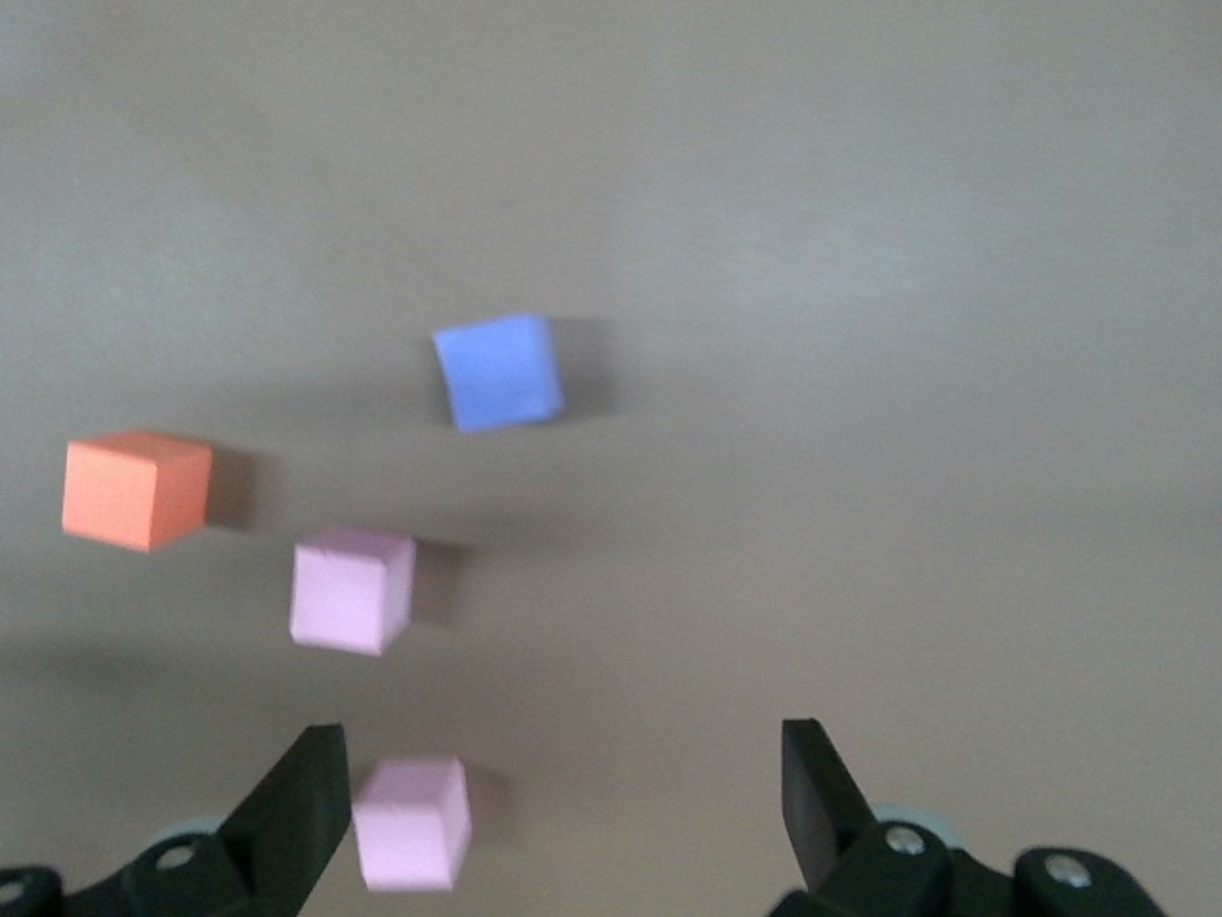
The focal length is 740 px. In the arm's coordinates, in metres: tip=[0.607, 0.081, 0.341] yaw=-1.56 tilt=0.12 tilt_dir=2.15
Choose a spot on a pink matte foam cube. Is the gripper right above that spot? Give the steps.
Pink matte foam cube: at (350, 572)
Going straight down, the gripper lands at: (644, 460)
Offset right in the image ≈ -0.186 m
Offset up in the image ≈ -0.063 m
Image right, in the arm's axes = (cos(yaw), sin(yaw)) = (cos(-1.56), sin(-1.56)) = (0.011, -1.000)
Image up, in the arm's axes = (-sin(yaw), cos(yaw)) = (1.000, 0.011)
Move = offset right × image right + offset up × image up = -0.186 × (0.011, -1.000) + (-0.063) × (1.000, 0.011) = (-0.065, 0.185) m
Goal = tip + move = (0.607, 0.081) + (-0.065, 0.185) = (0.542, 0.266) m
Distance to move = √((-0.065)² + 0.185²) = 0.196 m
Lined up (within 0.02 m)? 0.196 ≥ 0.02, so no
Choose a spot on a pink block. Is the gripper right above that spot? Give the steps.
Pink block: at (409, 810)
Going straight down, the gripper lands at: (644, 460)
Offset right in the image ≈ -0.160 m
Offset up in the image ≈ -0.233 m
Image right, in the arm's axes = (cos(yaw), sin(yaw)) = (cos(-1.56), sin(-1.56)) = (0.011, -1.000)
Image up, in the arm's axes = (-sin(yaw), cos(yaw)) = (1.000, 0.011)
Move = offset right × image right + offset up × image up = -0.160 × (0.011, -1.000) + (-0.233) × (1.000, 0.011) = (-0.235, 0.157) m
Goal = tip + move = (0.607, 0.081) + (-0.235, 0.157) = (0.372, 0.238) m
Distance to move = √((-0.235)² + 0.157²) = 0.283 m
Lined up (within 0.02 m)? 0.283 ≥ 0.02, so no
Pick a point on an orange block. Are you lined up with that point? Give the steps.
Orange block: at (134, 486)
Going straight down, the gripper lands at: (644, 460)
Offset right in the image ≈ -0.321 m
Offset up in the image ≈ -0.006 m
Image right, in the arm's axes = (cos(yaw), sin(yaw)) = (cos(-1.56), sin(-1.56)) = (0.011, -1.000)
Image up, in the arm's axes = (-sin(yaw), cos(yaw)) = (1.000, 0.011)
Move = offset right × image right + offset up × image up = -0.321 × (0.011, -1.000) + (-0.006) × (1.000, 0.011) = (-0.010, 0.321) m
Goal = tip + move = (0.607, 0.081) + (-0.010, 0.321) = (0.597, 0.402) m
Distance to move = √((-0.010)² + 0.321²) = 0.321 m
Lined up (within 0.02 m)? 0.321 ≥ 0.02, so no
